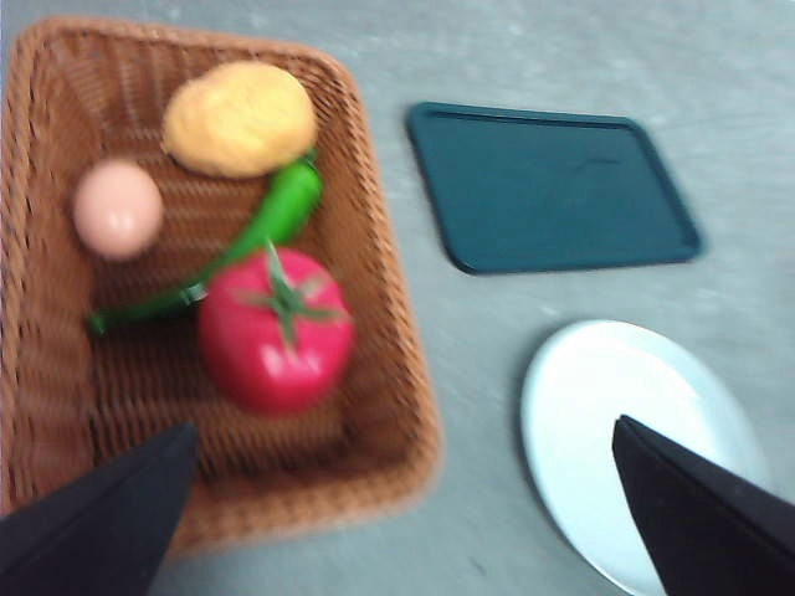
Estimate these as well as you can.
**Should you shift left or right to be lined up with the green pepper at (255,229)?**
Aligning the TCP with the green pepper at (255,229) requires a shift to the left.

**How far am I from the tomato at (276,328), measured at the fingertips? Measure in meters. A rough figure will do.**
From the fingertips, the distance to the tomato at (276,328) comes to 0.16 m.

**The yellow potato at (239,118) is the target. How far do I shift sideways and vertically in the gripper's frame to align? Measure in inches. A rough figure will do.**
The sideways and vertical offset from the gripper's axis to the yellow potato at (239,118) is 4 in to the left and 2 in up.

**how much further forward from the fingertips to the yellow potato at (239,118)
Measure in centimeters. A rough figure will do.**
To be level with the yellow potato at (239,118), the gripper must still advance 24 cm.

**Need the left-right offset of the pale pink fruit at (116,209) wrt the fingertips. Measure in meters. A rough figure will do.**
The arm's lateral step to align the jaws with the pale pink fruit at (116,209) is 0.16 m to the left.

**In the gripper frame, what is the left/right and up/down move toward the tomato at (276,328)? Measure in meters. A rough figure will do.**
The in-plane displacement from the gripper axis to the tomato at (276,328) amounts to 0.06 m to the left and 0.04 m down.

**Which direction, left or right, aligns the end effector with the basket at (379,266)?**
The basket at (379,266) is positioned to the gripper's left.

